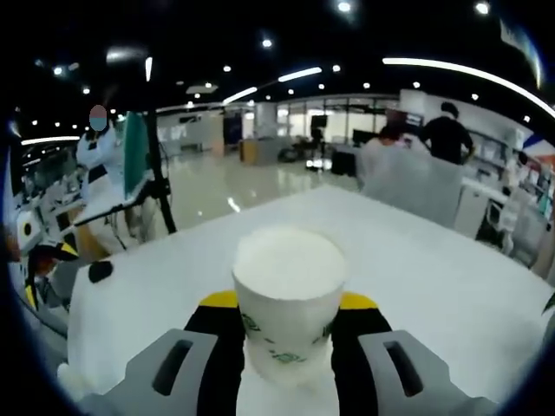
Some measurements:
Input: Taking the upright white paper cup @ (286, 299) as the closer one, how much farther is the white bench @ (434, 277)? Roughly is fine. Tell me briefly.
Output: By about 0.3 m.
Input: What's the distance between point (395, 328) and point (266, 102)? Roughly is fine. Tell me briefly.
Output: About 6.6 m, straight-line.
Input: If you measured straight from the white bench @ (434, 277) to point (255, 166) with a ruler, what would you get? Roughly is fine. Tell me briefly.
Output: roughly 5.2 m
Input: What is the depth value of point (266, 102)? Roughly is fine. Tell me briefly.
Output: 5.5 m from the camera.
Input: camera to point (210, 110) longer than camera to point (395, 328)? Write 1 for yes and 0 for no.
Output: 1
